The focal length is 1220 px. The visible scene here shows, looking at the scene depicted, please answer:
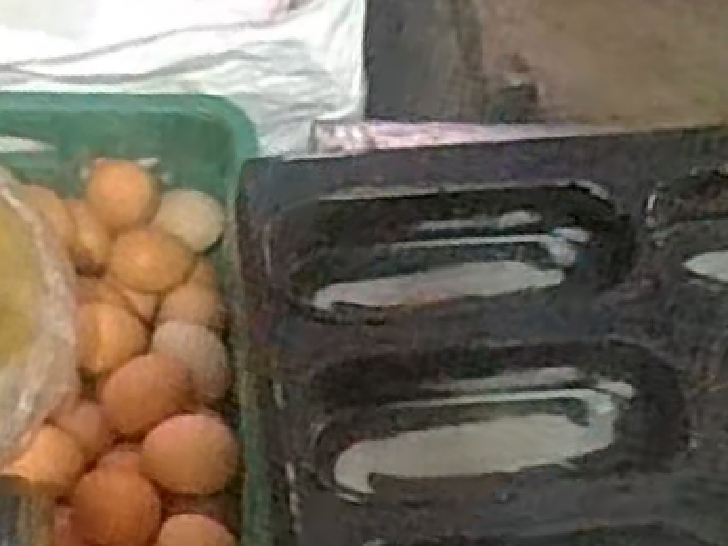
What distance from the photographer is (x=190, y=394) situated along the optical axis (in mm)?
679

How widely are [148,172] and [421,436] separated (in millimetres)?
257

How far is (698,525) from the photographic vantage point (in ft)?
1.90

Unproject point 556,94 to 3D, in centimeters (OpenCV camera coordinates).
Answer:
(11.8, -11.0, 79.6)

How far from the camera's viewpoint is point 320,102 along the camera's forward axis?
765mm

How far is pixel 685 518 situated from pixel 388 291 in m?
0.18

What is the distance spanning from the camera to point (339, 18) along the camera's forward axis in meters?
0.76

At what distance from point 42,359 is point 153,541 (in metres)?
0.12

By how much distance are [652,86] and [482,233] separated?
0.22 metres

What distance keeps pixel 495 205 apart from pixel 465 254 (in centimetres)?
3.1

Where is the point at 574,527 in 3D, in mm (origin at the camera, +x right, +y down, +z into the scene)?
(95, 117, 569)

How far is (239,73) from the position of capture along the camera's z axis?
0.73 metres

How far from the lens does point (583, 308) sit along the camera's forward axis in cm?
63.4

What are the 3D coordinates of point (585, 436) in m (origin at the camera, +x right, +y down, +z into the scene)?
(0.108, 0.082, 0.621)

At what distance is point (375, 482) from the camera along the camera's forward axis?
1.953 feet

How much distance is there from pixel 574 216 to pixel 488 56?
0.17 metres

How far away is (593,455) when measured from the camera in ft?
2.02

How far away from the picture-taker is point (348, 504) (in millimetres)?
546
